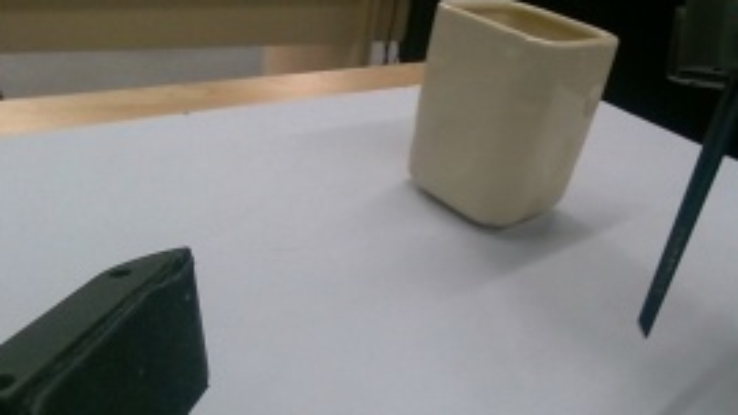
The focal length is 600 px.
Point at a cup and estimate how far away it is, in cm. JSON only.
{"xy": [517, 61], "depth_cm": 28.6}
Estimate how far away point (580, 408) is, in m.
0.239
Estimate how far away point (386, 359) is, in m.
0.240
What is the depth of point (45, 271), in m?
0.242
